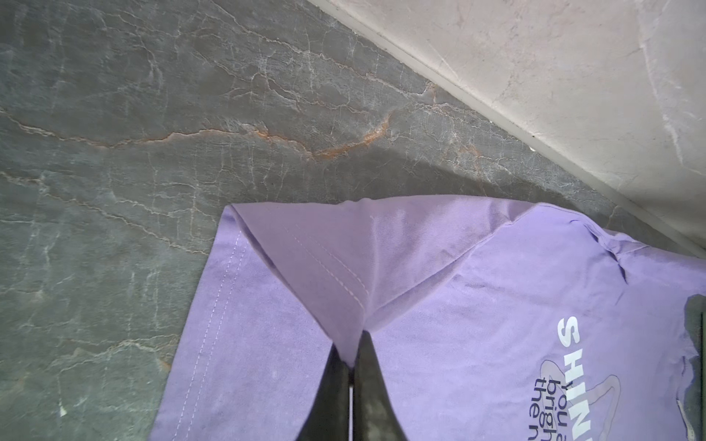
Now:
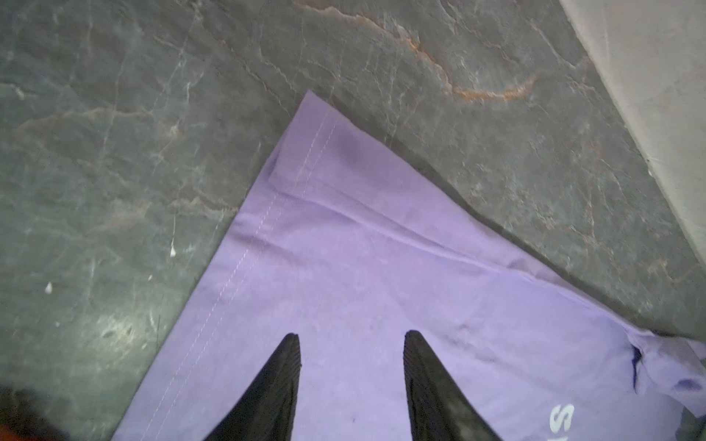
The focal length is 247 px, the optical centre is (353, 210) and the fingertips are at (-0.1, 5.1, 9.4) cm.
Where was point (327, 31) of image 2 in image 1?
[175, 153]
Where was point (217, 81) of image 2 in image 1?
[75, 234]
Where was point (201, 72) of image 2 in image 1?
[57, 233]
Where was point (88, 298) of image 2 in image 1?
out of view
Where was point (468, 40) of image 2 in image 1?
[314, 111]
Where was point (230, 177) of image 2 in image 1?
[109, 315]
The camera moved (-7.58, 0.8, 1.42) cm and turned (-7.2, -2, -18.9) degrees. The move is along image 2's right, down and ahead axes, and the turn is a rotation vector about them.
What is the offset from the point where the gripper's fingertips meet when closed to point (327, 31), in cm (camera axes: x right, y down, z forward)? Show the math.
Same point in image 1: (175, 153)
Lens distortion: small
Without the rotation = (175, 153) rotated by (7.2, 2, 18.9) degrees = (213, 66)
Shift in x = 213 - 327 = -114 px
Pixels from centre = 213 - 353 = -140 px
Depth = (focal length * move right - pixels from centre * move ahead) / shift = (247 * (-7.58) - (-140) * 1.42) / (-114) = (-1872.26 - (-198.8)) / (-114) = -1673.46 / (-114) = 14.7 cm
Right of the camera: about -1.5 cm
Down from the camera: about -10.0 cm
From the fingertips = (right, down, depth) - fingertips = (-1.5, -10.0, 14.7) - (-0.1, 5.1, 9.4) = (-1.4, -15.1, 5.3) cm
If I closed now, would that point be between the fingertips? no
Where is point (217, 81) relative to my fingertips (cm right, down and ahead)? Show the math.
Same point in image 1: (75, 234)
Lens distortion: small
Without the rotation = (75, 234) rotated by (7.2, 2, 18.9) degrees = (101, 115)
Shift in x = 101 - 217 = -116 px
Pixels from centre = 101 - 353 = -252 px
Depth = (focal length * move right - pixels from centre * move ahead) / shift = (247 * (-7.58) - (-252) * 1.42) / (-116) = (-1872.26 - (-357.84)) / (-116) = -1514.42 / (-116) = 13.1 cm
Right of the camera: about -7.2 cm
Down from the camera: about -6.3 cm
From the fingertips = (right, down, depth) - fingertips = (-7.2, -6.3, 13.1) - (-0.1, 5.1, 9.4) = (-7.1, -11.4, 3.7) cm
If I closed now, would that point be between the fingertips? no
